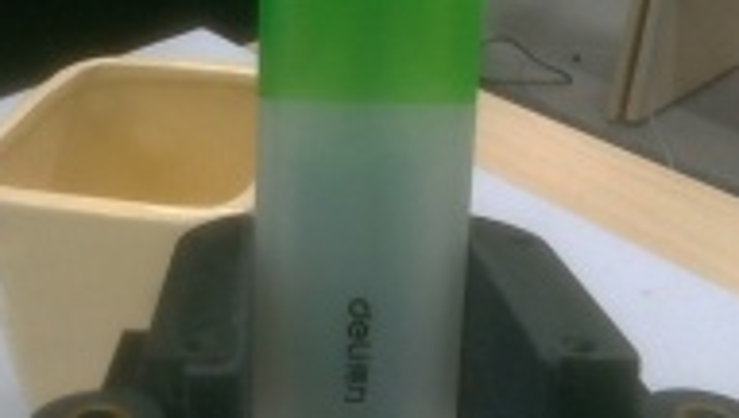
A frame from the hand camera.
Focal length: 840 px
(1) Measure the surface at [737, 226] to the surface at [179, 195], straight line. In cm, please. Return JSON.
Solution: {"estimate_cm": 28.0}
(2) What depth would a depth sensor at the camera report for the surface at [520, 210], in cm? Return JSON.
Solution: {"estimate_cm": 39.5}
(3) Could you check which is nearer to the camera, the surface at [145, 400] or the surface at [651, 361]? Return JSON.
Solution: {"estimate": "surface at [145, 400]"}
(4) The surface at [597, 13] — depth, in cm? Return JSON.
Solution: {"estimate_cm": 227.2}
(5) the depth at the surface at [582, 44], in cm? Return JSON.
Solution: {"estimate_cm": 213.0}
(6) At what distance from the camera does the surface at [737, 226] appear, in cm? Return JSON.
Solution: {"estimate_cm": 41.9}
